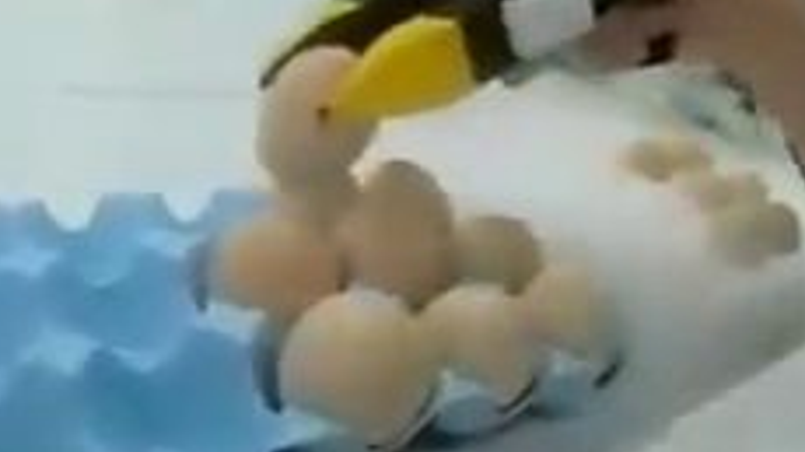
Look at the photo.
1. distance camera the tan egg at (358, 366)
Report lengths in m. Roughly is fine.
I'd estimate 0.18 m.
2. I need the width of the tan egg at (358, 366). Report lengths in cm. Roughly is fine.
The tan egg at (358, 366): about 4 cm.
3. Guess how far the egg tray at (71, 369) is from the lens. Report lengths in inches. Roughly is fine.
Looks like 7 in.
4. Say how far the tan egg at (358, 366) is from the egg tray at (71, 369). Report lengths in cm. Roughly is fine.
Best guess: 7 cm.
